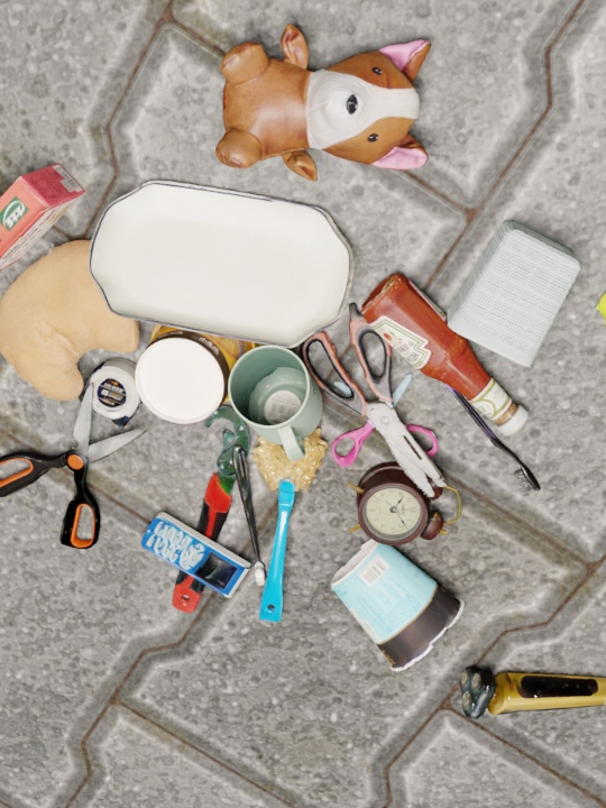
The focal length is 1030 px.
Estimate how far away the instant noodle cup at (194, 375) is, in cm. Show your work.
Edge pixels: (209, 334), (164, 420)
Actual size across the view ~ 10.1 cm
Size in pixels = sqrt((209 - 164)**2 + (420 - 334)**2) = 97 px
Depth = focal length * actual size / size in pixels = 1030 * 10.1 / 97 = 107.2 cm
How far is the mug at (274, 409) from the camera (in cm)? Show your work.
Edge pixels: (235, 363), (319, 425)
Actual size across the view ~ 10.7 cm
Size in pixels = sqrt((319 - 235)**2 + (425 - 363)**2) = 104 px
Depth = focal length * actual size / size in pixels = 1030 * 10.7 / 104 = 106.0 cm
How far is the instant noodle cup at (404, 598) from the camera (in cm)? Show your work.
Edge pixels: (349, 560), (436, 642)
Actual size across the view ~ 13.3 cm
Size in pixels = sqrt((436 - 349)**2 + (642 - 560)**2) = 120 px
Depth = focal length * actual size / size in pixels = 1030 * 13.3 / 120 = 114.2 cm
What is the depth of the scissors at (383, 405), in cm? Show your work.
Edge pixels: (353, 322), (427, 498)
Actual size across the view ~ 20.1 cm
Size in pixels = sqrt((427 - 353)**2 + (498 - 322)**2) = 191 px
Depth = focal length * actual size / size in pixels = 1030 * 20.1 / 191 = 108.4 cm
